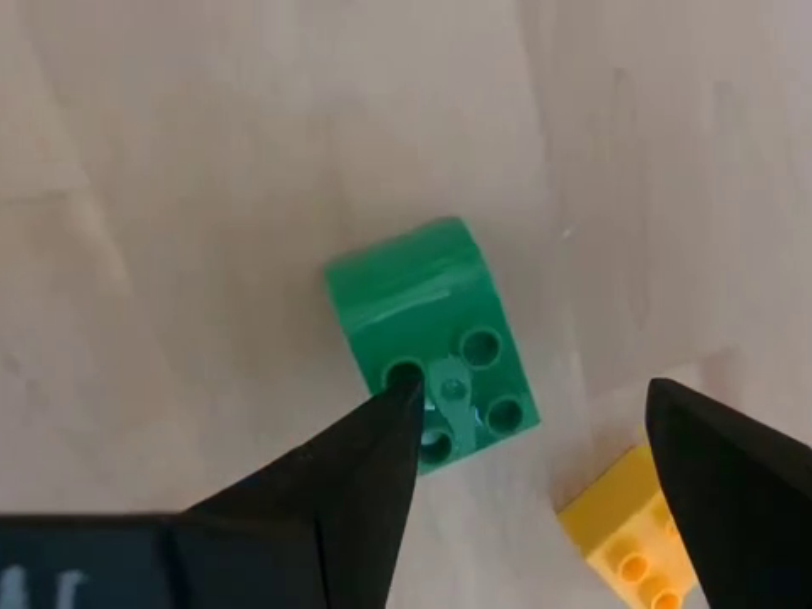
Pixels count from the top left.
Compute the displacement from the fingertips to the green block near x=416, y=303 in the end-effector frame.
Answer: left: 21 millimeters, up: 24 millimeters and back: 9 millimeters
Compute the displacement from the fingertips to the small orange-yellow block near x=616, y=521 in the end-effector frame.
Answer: right: 19 millimeters, down: 28 millimeters and back: 2 millimeters
